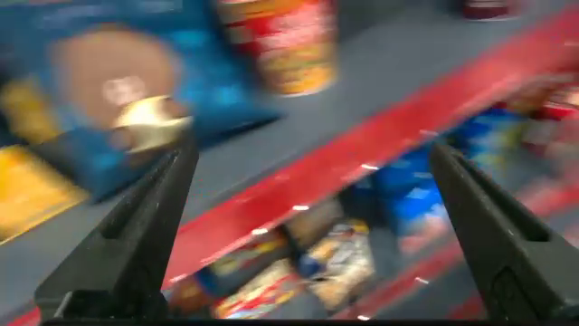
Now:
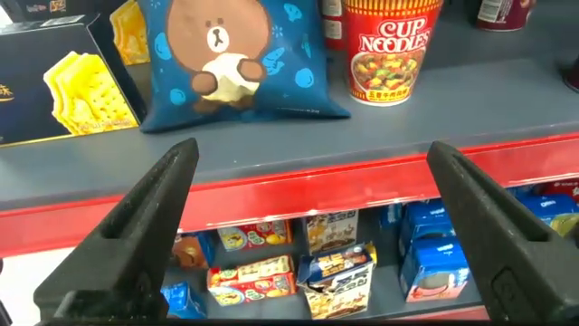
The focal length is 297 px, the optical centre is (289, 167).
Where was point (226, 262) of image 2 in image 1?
[226, 288]
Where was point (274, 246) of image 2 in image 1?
[268, 254]
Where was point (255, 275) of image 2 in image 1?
[258, 290]
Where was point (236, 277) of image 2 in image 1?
[241, 300]
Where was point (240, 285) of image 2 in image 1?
[248, 305]
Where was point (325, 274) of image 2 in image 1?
[322, 263]
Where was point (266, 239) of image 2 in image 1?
[259, 250]
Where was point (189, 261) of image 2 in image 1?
[190, 305]
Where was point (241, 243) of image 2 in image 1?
[236, 264]
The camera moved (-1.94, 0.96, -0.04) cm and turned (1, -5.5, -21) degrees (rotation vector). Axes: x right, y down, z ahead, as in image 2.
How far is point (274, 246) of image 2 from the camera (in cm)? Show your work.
Same point in image 1: (268, 254)
Lens distortion: small
Corrected for the turn = (268, 254) rotated by (-1, 5.5, 21) degrees = (265, 251)
Disparity in x = 265 - 274 = -9 px, too small to triangulate
Estimated depth ≈ 65.8 cm
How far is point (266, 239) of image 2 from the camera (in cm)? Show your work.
Same point in image 1: (259, 250)
Lens distortion: small
Corrected for the turn = (259, 250) rotated by (-1, 5.5, 21) degrees = (258, 244)
Disparity in x = 258 - 266 = -8 px, too small to triangulate
Estimated depth ≈ 66.5 cm
